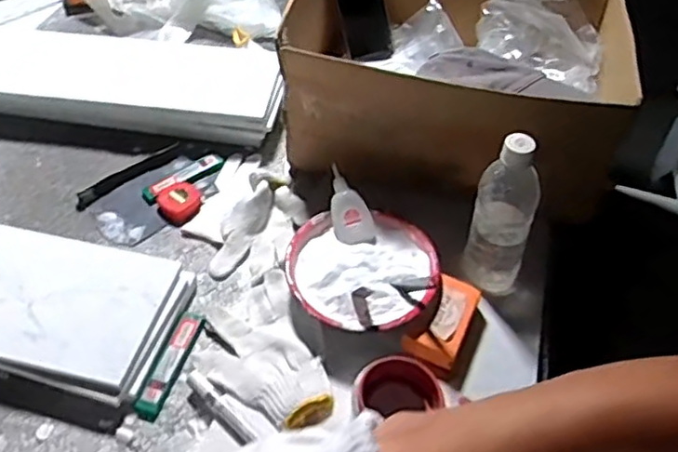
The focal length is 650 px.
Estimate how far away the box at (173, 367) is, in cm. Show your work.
Edge pixels: (195, 314), (140, 419)
Physical size ≈ 12.4 cm
Apparent size = √((195 - 140)² + (419 - 314)²) = 119 px
Depth = focal length × physical size / apparent size = 650 × 12.4 / 119 = 67.7 cm
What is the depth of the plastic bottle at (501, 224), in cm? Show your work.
Edge pixels: (523, 133), (483, 293)
Physical size ≈ 17.6 cm
Apparent size = √((523 - 483)² + (293 - 133)²) = 165 px
Depth = focal length × physical size / apparent size = 650 × 17.6 / 165 = 69.3 cm
